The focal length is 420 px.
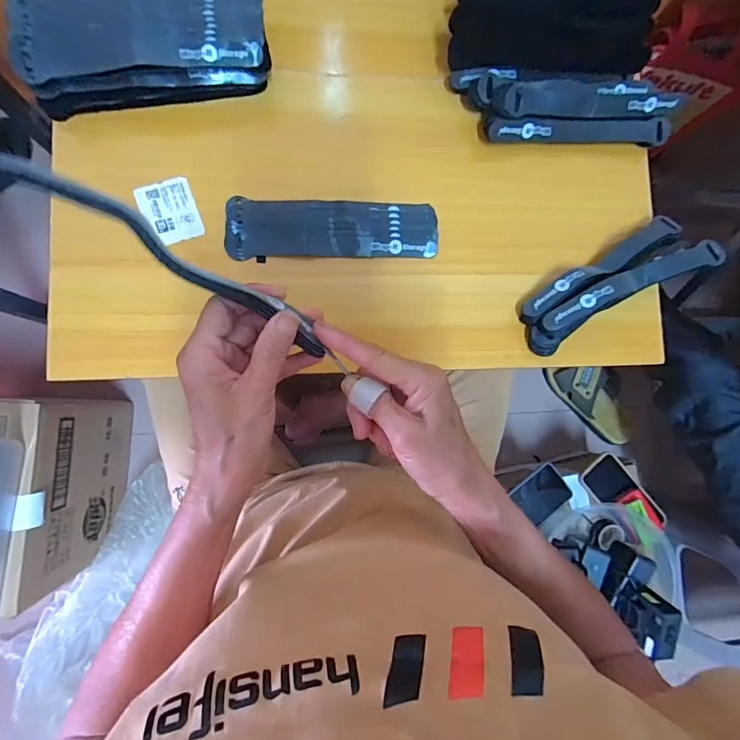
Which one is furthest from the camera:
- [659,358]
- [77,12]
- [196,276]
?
[659,358]

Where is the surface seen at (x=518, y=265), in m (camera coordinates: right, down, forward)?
(0.151, -0.106, 0.429)

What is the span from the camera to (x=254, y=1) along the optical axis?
0.375m

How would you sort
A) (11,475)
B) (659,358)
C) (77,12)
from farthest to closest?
(11,475), (659,358), (77,12)

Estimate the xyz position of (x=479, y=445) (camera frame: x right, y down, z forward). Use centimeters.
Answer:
(14.8, 10.1, 56.7)

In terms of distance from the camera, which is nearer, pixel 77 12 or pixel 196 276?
pixel 196 276

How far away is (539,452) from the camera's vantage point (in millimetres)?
947

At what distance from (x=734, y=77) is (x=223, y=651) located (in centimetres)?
114.0

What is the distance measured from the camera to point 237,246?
1.278 ft

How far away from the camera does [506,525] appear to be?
0.899ft

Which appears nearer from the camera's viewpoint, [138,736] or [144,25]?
[138,736]

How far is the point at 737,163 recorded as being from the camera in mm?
796

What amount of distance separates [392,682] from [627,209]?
489mm

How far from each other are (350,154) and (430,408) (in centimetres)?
30.4

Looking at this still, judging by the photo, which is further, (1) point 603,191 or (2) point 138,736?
(1) point 603,191

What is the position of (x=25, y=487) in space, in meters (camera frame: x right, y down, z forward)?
(-0.460, 0.157, 0.563)

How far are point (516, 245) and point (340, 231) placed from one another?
183mm

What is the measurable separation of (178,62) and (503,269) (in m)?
0.348

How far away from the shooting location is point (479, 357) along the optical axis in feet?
1.396

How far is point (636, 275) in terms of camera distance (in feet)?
1.318

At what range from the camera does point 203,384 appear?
0.786 ft

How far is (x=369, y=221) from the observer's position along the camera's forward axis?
1.347 ft

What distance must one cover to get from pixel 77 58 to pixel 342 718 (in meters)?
0.504
